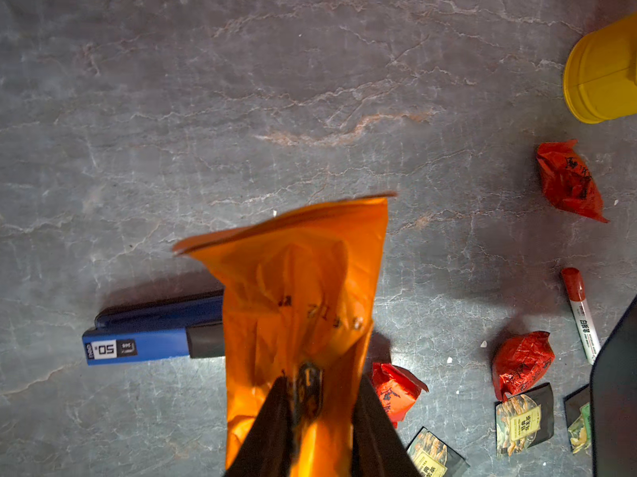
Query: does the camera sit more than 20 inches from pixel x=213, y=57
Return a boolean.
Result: false
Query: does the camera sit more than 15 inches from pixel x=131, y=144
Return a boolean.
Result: false
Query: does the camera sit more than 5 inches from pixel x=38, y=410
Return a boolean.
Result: true
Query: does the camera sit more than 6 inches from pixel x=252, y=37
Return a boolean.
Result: true
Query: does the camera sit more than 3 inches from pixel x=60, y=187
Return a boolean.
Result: true
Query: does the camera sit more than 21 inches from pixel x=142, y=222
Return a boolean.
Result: false
